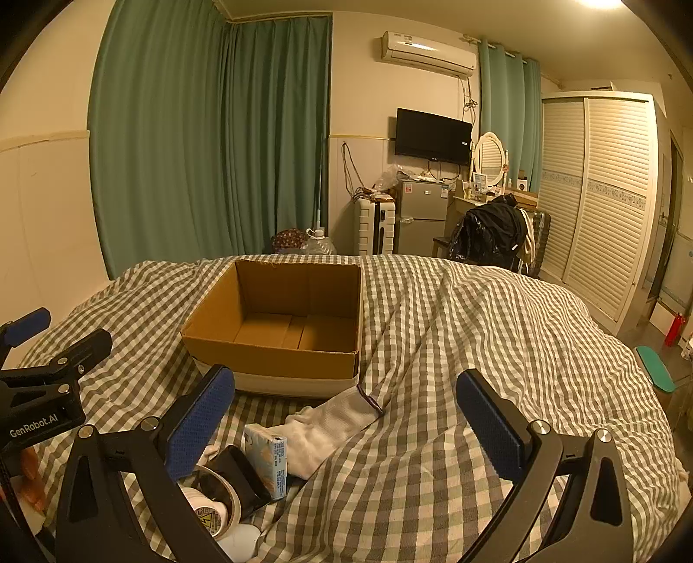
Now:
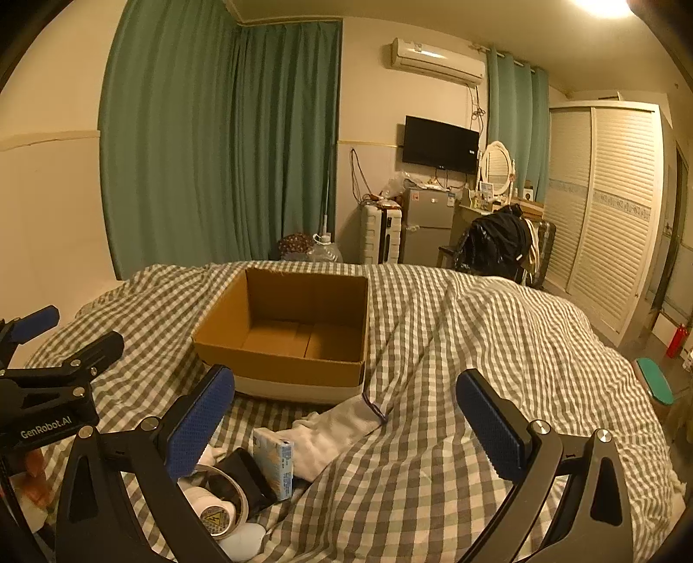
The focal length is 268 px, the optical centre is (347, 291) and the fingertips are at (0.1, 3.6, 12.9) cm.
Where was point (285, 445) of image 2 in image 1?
[278, 441]
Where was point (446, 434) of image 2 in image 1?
[447, 425]
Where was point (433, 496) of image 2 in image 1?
[436, 493]
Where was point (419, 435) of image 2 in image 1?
[419, 427]
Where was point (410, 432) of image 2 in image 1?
[409, 425]
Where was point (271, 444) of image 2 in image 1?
[263, 441]
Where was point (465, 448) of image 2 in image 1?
[468, 440]
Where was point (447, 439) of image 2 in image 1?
[449, 431]
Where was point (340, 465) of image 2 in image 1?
[336, 462]
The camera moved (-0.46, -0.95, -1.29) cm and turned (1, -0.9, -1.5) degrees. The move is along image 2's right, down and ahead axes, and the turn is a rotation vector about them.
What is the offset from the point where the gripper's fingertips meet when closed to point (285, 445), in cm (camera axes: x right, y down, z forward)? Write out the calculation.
In image 1: (278, 441)
Lens distortion: too large to triangulate
Depth by eye ≈ 22.4 cm
Right of the camera ≈ -6.0 cm
Down from the camera ≈ 14.9 cm
Offset = (right, down, depth) - fingertips = (-6.0, 14.9, 22.4) - (0.1, 3.6, 12.9) = (-6.1, 11.3, 9.5) cm
Between the fingers? no
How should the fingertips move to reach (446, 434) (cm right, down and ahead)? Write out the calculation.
In image 1: (447, 425)
Lens distortion: too large to triangulate
Depth by eye ≈ 21.4 cm
Right of the camera ≈ 9.4 cm
Down from the camera ≈ 13.5 cm
Offset = (right, down, depth) - fingertips = (9.4, 13.5, 21.4) - (0.1, 3.6, 12.9) = (9.3, 9.9, 8.5) cm
Between the fingers? no
